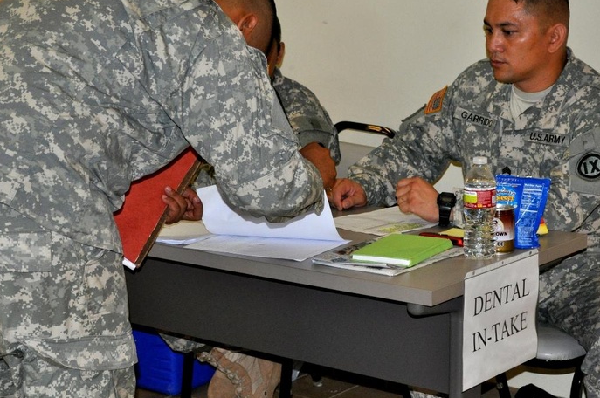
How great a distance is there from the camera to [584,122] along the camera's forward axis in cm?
263

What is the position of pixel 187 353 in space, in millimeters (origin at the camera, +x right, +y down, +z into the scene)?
(-397, 547, 3319)

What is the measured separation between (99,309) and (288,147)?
472 mm

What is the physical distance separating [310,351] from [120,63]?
83 cm

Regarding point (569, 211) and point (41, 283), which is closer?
point (41, 283)

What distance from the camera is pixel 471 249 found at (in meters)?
2.07

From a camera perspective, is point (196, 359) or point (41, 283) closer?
point (41, 283)

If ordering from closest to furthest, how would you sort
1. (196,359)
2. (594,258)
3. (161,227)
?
(161,227) → (594,258) → (196,359)

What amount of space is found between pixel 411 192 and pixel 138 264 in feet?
2.60

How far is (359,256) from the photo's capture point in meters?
2.00

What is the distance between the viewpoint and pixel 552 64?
2.76 m

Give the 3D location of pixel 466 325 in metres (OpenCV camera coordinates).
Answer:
(0.33, 0.25, 1.86)

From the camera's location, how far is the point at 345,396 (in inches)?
141

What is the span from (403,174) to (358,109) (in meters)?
0.68

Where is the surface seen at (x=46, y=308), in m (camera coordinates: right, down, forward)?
(-0.45, 0.20, 1.69)

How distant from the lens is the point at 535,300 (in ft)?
6.91

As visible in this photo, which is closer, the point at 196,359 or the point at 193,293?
the point at 193,293

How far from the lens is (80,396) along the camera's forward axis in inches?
67.9

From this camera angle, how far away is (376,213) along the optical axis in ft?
8.60

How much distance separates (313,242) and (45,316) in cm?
71

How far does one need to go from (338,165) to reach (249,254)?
1.17m

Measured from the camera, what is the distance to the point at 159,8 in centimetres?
173

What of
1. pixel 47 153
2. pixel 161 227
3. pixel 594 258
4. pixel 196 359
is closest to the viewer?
pixel 47 153
